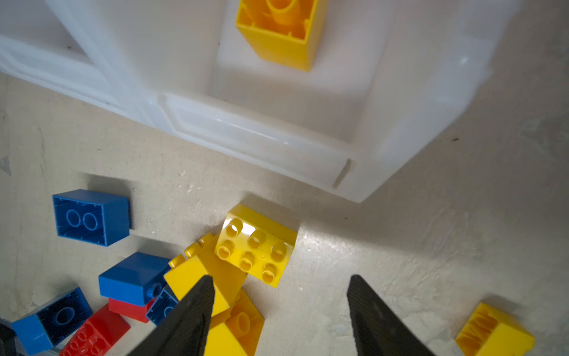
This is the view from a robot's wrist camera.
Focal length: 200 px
- the point at column 510, row 114 depth (inches): 4.3
- distance from the point at column 173, row 17 to the point at column 103, row 93 (inches): 2.3
- the point at column 184, row 32 depth (inches): 3.9
- depth reading for the point at column 166, row 334 (inches): 2.4
- camera range to the point at column 121, row 320 (inches): 7.6
